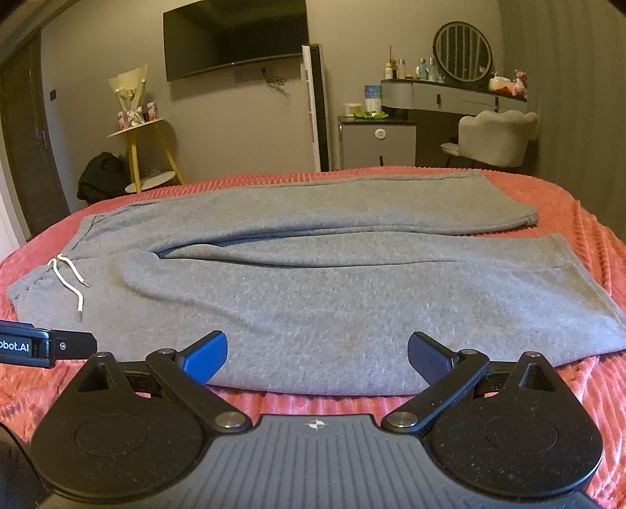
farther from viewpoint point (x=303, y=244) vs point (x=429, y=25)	Point (x=429, y=25)
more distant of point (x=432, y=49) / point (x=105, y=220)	Point (x=432, y=49)
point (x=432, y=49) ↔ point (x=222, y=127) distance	5.3 feet
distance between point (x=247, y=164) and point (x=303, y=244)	5.9 feet
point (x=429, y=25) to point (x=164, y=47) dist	6.3 feet
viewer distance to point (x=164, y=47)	4.8 feet
